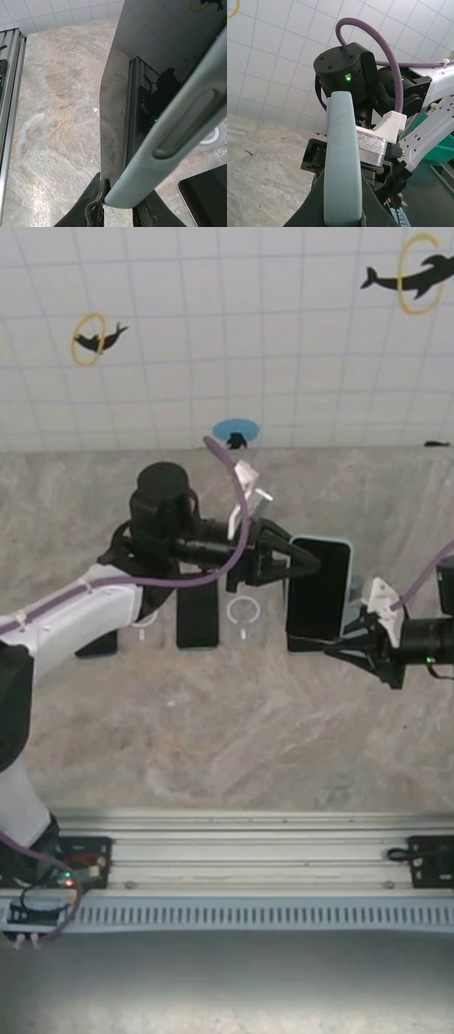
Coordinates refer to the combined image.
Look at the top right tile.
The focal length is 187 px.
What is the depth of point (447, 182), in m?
0.724
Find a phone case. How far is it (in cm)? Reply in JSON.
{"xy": [340, 160], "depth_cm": 7.1}
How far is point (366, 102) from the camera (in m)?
0.262
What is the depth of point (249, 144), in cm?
49.5
